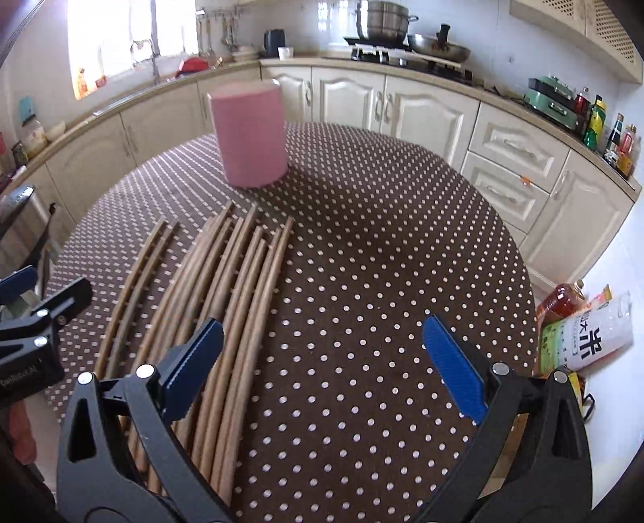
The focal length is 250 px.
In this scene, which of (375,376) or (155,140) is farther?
(155,140)

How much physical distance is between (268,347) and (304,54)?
2.138m

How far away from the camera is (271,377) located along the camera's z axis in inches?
5.24

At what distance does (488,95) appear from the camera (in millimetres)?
638

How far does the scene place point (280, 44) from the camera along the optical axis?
1318 millimetres

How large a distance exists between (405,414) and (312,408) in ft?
0.180

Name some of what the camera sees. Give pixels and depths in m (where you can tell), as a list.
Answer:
- rice bag [584, 330]
- pink cylindrical holder [250, 133]: 0.227 m
- brown polka-dot cloth [382, 250]: 0.206 m

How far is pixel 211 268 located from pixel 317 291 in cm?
8.9

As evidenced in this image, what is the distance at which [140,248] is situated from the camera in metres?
0.204

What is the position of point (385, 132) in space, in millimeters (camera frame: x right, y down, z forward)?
(285, -535, 1036)

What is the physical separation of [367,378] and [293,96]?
144.1cm

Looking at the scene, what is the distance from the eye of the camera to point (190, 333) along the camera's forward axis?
0.485 ft

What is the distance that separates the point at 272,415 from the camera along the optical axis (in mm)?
116

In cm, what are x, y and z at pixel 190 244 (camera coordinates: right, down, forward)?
(-12.4, -0.3, 20.8)

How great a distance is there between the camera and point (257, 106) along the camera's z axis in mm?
209

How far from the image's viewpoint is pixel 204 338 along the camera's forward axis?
0.090 m

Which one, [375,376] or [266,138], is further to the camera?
[266,138]

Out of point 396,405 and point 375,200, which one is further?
point 375,200
